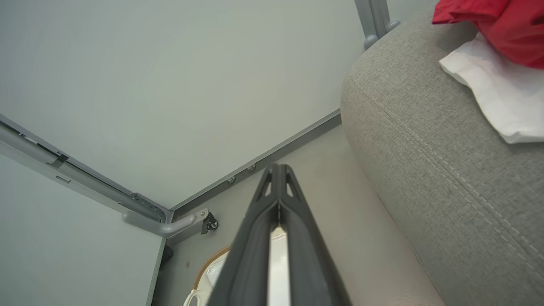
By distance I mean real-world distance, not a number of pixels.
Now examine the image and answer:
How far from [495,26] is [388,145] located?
0.133 meters

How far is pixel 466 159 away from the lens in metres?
0.161

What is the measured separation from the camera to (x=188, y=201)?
2.813 feet

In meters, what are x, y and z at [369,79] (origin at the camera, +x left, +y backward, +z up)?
(-0.137, -0.289, 0.102)

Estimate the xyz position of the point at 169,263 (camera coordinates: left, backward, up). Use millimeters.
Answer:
(393, -783, -424)

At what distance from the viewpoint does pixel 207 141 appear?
690 millimetres

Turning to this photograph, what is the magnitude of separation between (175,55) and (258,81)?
0.728 ft

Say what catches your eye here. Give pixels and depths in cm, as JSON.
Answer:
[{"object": "clothing", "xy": [488, 25], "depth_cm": 14.6}]

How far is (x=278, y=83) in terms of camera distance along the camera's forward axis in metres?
0.601

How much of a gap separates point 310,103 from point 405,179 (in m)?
0.477

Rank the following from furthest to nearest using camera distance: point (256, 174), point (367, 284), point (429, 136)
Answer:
point (256, 174) → point (367, 284) → point (429, 136)

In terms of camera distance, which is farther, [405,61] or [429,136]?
[405,61]

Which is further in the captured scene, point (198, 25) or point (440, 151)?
point (198, 25)

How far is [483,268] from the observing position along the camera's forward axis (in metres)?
0.144

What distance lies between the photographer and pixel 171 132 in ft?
2.125

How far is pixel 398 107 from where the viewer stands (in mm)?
233

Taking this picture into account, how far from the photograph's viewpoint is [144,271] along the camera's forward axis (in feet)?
2.100

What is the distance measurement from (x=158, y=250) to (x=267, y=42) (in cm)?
75.9
